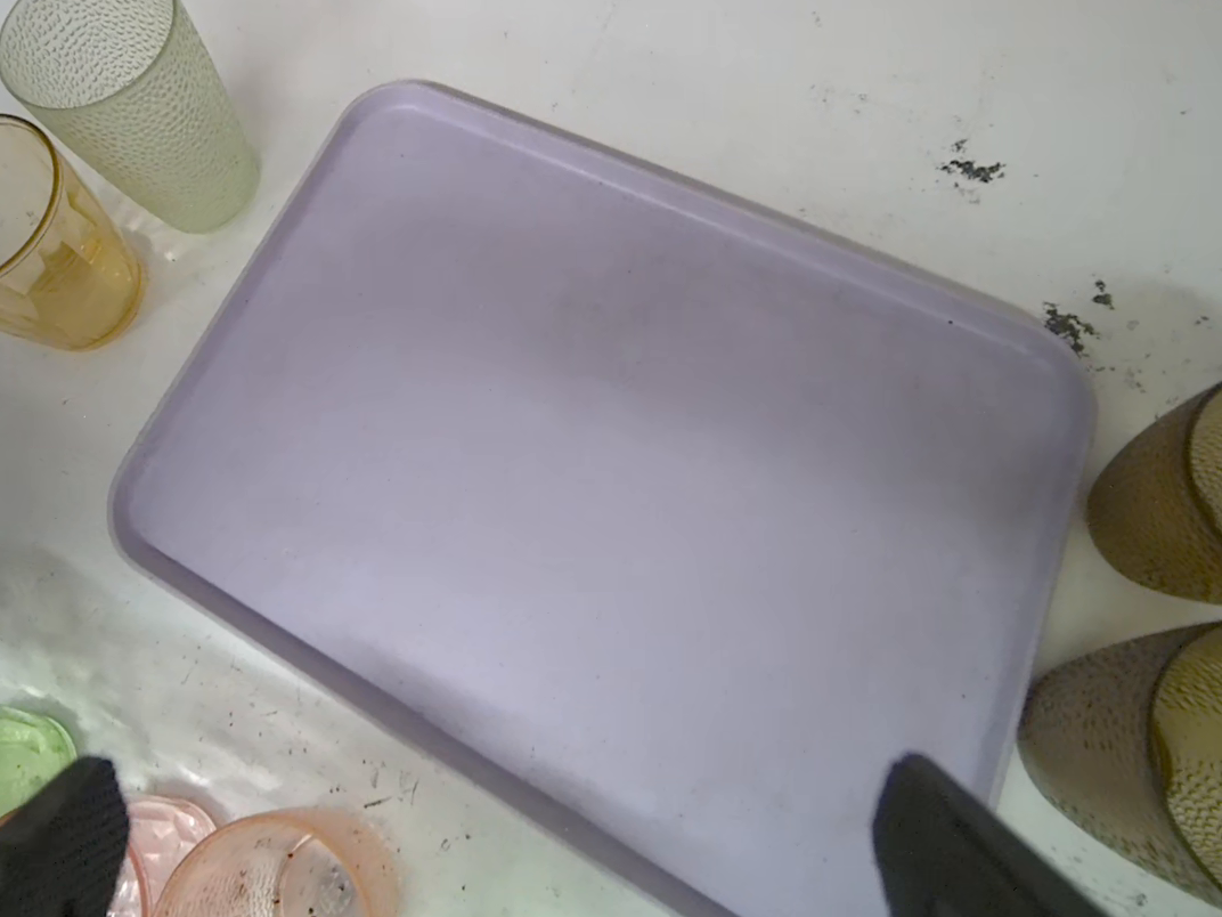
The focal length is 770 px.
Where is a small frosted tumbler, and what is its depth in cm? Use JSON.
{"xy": [105, 64], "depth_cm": 37.0}
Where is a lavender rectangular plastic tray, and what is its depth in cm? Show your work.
Pixel: (629, 483)
Edge pixels: (262, 244), (1016, 719)
Span in pixels = sqrt((1016 - 262)^2 + (719 - 244)^2) = 891 px
Physical span ≈ 38.9 cm
Distance from the camera = focal length * physical span / span in pixels = 770 * 38.9 / 891 = 33.6 cm
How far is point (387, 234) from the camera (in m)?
0.403
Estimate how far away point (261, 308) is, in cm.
39.6
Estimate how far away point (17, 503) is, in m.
0.376
